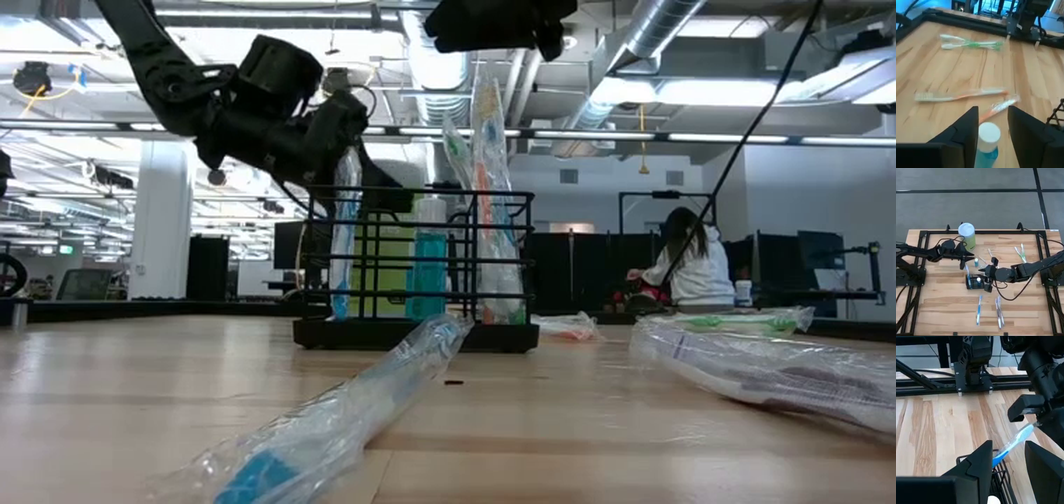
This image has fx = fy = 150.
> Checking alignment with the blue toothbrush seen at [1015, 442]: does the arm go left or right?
Right
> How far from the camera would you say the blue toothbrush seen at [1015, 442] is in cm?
21.7 cm
